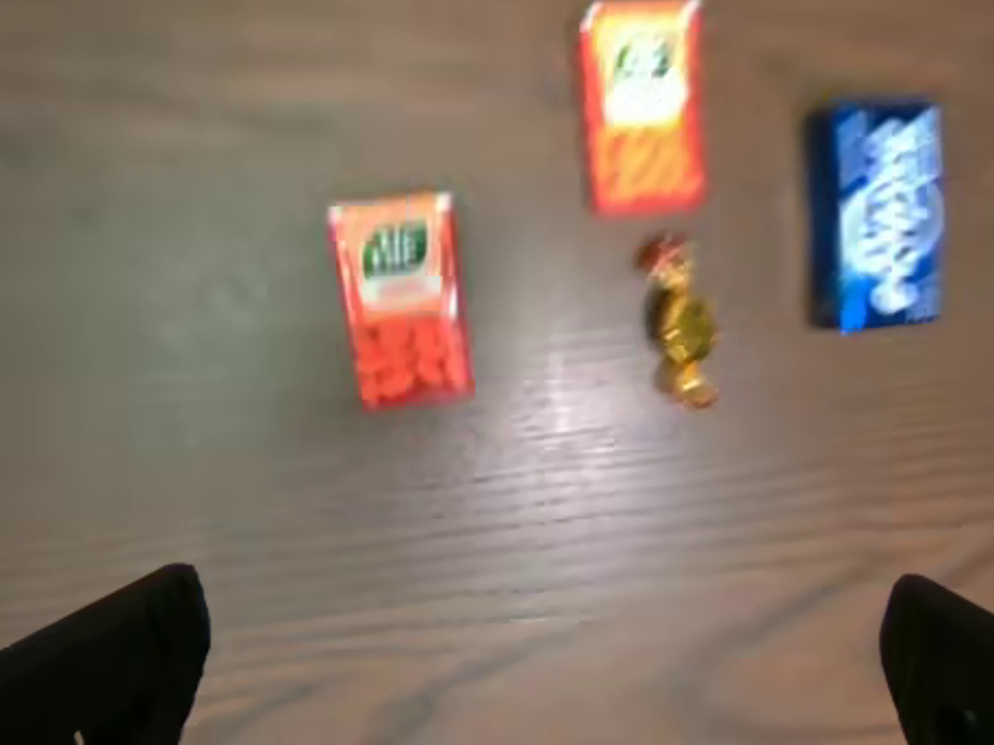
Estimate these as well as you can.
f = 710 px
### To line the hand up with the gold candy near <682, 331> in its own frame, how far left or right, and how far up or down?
right 43 millimeters, then down 29 millimeters

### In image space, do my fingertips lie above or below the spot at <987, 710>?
above

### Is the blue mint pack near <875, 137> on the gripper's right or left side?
right

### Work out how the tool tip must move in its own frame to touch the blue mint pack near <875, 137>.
right 107 millimeters, then up 34 millimeters, then forward 187 millimeters

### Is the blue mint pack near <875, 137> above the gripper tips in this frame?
yes

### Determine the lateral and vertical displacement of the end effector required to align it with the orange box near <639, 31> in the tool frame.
right 24 millimeters, then up 67 millimeters

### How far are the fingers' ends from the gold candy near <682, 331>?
167 millimeters

